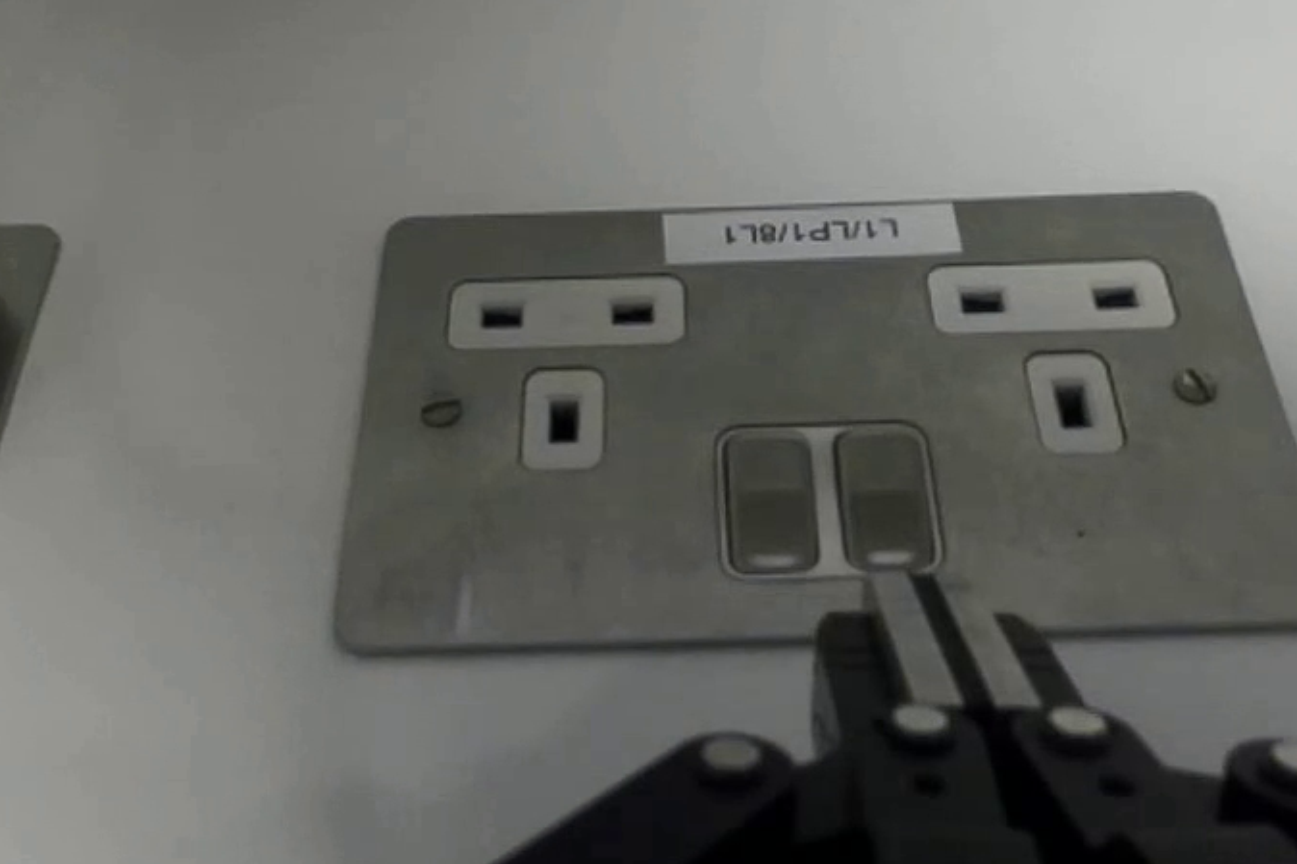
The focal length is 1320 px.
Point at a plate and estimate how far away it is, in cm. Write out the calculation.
Position in the image: (838, 351)
Edge pixels: (359, 436), (1282, 410)
Apparent size = sqrt((1282 - 359)**2 + (436 - 410)**2) = 923 px
Real size ~ 14.7 cm
Depth = focal length * real size / apparent size = 1320 * 14.7 / 923 = 21.0 cm
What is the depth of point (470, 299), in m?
0.23
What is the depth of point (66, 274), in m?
0.23
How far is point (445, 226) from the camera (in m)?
0.24
